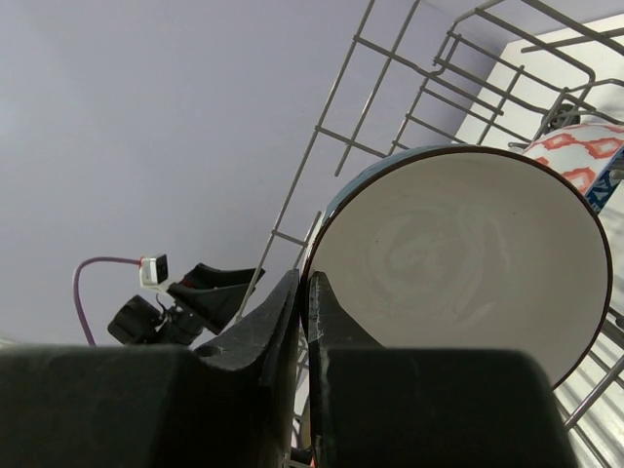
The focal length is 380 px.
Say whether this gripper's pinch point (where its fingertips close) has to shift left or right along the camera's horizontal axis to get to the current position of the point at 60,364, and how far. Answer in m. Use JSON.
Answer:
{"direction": "left", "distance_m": 0.017}

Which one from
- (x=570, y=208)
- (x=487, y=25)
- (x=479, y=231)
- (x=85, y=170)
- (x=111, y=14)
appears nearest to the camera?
(x=570, y=208)

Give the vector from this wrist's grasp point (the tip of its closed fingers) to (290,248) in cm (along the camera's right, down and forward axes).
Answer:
(-5.8, 1.6, 67.6)

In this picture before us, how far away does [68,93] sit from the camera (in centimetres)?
73.6

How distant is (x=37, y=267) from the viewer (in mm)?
864

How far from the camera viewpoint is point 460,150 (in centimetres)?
13.7

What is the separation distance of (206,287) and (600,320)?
0.578 m

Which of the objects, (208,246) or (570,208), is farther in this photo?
(208,246)

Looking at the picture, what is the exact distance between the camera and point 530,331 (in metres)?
0.171

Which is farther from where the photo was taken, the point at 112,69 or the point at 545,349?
the point at 112,69

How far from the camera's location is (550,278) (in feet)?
0.542

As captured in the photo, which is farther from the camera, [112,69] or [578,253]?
[112,69]

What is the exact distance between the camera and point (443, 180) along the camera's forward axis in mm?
156

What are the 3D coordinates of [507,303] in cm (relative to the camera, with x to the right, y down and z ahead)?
(8.7, 3.3, 17.7)

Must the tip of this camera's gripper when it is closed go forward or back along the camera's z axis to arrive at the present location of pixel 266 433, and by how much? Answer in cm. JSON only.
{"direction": "back", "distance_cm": 8.5}

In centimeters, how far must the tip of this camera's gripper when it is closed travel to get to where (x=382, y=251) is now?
4.4

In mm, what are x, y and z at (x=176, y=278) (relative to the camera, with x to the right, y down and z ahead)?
(-315, 102, 846)

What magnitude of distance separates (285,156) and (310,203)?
0.108m

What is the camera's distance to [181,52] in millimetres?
703

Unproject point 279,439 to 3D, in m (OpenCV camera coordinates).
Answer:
(-0.008, 0.040, 0.073)

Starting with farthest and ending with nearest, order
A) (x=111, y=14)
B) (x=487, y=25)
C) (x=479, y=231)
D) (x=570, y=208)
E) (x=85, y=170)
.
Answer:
(x=85, y=170) > (x=111, y=14) > (x=487, y=25) > (x=479, y=231) > (x=570, y=208)

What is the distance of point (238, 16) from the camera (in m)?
0.681

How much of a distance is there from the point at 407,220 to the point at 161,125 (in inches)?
27.73

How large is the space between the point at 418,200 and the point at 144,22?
2.408 feet

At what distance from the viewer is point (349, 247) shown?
0.165m

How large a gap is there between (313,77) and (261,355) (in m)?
0.711

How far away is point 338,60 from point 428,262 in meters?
0.613
